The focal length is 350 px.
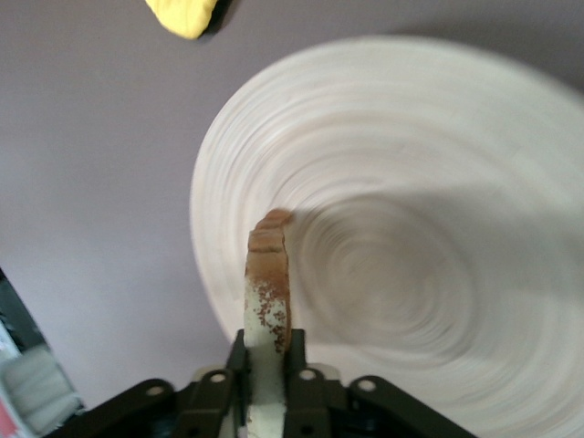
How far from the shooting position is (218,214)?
28.1 cm

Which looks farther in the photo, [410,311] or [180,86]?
[180,86]

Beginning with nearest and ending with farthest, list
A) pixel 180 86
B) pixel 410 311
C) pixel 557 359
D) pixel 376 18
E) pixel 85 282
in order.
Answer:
pixel 557 359 → pixel 376 18 → pixel 410 311 → pixel 180 86 → pixel 85 282

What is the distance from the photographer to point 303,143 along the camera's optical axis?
217mm

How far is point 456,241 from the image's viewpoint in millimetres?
192

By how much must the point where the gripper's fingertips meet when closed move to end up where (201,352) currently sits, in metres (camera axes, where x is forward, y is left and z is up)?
(0.290, 0.109, -0.111)

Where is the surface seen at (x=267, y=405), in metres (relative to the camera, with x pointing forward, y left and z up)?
(0.133, 0.010, -0.070)

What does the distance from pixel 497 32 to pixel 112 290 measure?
1.821 ft

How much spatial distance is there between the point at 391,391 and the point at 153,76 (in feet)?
1.063

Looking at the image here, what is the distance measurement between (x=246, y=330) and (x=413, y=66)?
135 millimetres

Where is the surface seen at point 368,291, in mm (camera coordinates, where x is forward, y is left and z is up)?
(247, -52, -50)

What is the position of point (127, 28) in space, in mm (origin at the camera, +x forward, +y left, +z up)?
(320, 153, 175)

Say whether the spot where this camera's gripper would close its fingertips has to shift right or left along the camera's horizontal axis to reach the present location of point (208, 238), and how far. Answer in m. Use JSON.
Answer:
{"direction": "left", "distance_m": 0.062}

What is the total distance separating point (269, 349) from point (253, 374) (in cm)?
1.2

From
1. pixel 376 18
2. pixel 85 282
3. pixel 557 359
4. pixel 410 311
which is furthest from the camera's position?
pixel 85 282

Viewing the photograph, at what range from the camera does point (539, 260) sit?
0.164 meters

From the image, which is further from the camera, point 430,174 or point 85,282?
point 85,282

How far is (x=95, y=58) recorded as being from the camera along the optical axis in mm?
362

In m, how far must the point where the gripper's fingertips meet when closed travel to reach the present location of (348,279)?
0.103

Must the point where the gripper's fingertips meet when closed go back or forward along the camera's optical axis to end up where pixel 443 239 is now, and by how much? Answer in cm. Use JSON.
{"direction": "forward", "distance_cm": 3.3}

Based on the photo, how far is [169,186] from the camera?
369 millimetres

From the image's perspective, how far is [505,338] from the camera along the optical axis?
19.2 centimetres

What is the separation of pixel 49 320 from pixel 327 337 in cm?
72.1

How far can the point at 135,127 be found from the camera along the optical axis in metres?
0.365

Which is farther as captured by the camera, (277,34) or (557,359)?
(277,34)

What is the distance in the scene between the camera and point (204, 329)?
433mm

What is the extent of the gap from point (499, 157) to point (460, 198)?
30 millimetres
